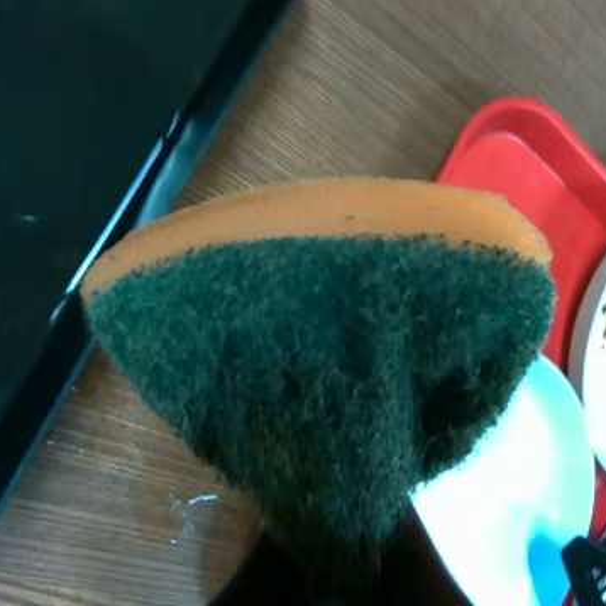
The sponge measures 48mm across.
Going straight from the sponge at pixel <320, 312> to the plate at pixel <505, 506> covers 273mm.
From where the picture was taken, the plate at pixel <505, 506> is about 296mm away.
